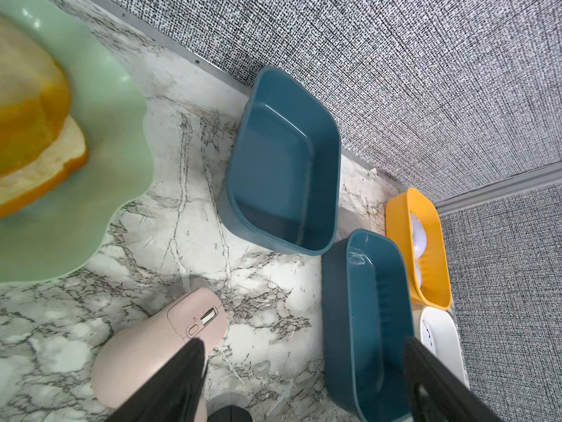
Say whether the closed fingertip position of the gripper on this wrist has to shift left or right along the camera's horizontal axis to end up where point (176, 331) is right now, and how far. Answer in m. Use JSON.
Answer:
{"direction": "left", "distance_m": 0.097}

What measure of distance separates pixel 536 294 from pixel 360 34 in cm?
71.7

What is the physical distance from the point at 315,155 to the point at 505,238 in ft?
2.062

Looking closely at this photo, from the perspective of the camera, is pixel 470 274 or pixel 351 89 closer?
pixel 351 89

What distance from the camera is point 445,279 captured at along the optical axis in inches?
19.33

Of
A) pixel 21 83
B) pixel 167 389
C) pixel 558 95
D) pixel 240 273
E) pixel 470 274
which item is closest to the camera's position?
pixel 167 389

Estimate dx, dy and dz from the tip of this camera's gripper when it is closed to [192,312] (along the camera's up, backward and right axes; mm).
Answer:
(-37, -131, -89)

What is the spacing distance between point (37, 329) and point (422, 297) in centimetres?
49.0

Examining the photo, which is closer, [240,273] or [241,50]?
[240,273]

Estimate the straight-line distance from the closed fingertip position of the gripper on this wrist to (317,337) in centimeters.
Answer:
27.0

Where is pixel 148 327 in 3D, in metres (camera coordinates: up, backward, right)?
(-0.092, -0.206, -0.110)

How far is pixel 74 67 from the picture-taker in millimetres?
215

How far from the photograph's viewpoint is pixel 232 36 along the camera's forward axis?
35.1cm

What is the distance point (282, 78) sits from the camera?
35.0cm

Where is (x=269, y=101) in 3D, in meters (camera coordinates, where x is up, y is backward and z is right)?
(0.162, -0.381, -0.015)

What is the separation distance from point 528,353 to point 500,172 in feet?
1.433

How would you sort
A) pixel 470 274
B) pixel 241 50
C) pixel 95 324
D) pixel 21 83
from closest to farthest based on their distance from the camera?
pixel 21 83 < pixel 95 324 < pixel 241 50 < pixel 470 274

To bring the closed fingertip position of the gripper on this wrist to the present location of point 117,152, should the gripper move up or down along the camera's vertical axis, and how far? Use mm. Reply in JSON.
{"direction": "up", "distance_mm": 99}

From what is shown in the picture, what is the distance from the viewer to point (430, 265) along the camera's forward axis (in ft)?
1.701

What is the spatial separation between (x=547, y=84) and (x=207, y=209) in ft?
1.949

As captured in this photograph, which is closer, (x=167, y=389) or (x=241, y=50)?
(x=167, y=389)

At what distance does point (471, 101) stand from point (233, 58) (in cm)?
43.5

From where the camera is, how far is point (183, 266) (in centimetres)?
26.0

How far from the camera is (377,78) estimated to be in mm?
396

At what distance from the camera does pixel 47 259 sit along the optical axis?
0.172m

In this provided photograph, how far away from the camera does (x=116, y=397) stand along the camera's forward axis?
191 millimetres

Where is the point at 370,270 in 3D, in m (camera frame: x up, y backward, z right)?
(-0.106, -0.434, 0.172)
